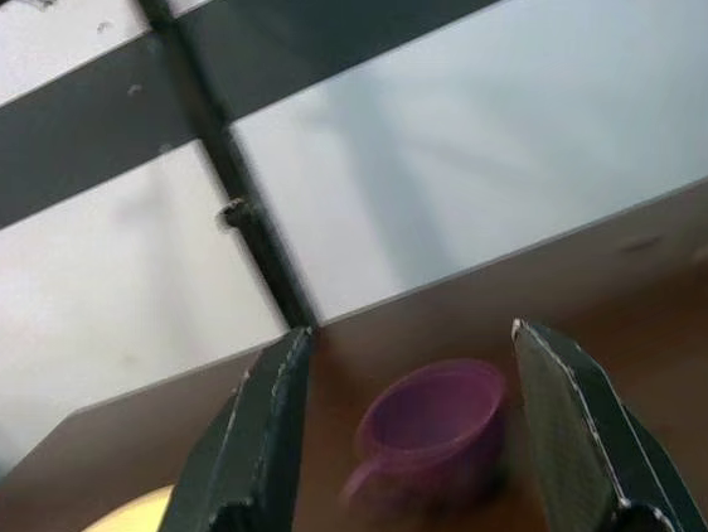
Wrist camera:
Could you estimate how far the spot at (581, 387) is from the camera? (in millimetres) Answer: 78
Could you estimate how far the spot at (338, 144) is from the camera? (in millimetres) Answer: 887
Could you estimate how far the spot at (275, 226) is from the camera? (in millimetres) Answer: 781
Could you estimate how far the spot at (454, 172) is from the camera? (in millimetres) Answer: 892
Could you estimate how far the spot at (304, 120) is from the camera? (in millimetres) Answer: 878
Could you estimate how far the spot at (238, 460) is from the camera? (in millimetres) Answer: 72
